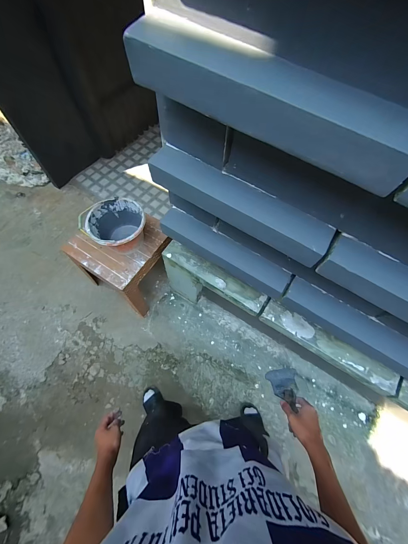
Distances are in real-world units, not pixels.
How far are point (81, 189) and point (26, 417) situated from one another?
67.41 inches

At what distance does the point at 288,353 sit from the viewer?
1496 millimetres

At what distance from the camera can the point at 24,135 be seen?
1.725 metres

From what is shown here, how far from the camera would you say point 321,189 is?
1.975 ft

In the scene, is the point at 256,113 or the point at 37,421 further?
the point at 37,421

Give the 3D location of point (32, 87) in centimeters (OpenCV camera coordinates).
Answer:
(-117.6, -126.9, 163.6)

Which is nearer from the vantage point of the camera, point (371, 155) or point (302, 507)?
point (302, 507)

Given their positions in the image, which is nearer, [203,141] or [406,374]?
[203,141]

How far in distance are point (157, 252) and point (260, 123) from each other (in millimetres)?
996

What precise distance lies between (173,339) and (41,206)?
1.606m

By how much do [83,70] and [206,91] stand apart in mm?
1964

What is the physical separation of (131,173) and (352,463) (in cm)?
262.7

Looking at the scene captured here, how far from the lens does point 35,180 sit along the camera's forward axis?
2266mm

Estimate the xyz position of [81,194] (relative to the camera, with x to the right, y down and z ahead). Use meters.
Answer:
(-1.051, -0.669, 2.051)

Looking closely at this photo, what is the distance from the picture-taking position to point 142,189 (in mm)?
2084

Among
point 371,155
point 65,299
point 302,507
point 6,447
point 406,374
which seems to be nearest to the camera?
point 302,507

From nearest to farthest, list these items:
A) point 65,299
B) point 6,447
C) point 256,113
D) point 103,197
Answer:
point 256,113, point 6,447, point 65,299, point 103,197

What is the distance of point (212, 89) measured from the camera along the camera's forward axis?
403 mm

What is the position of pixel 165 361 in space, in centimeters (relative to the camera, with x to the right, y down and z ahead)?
(-24.2, 56.0, 149.4)

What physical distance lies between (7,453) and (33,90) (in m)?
2.251

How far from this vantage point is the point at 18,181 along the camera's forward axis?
2220 millimetres

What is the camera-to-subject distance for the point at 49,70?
1.674m

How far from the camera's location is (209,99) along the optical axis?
0.416 m
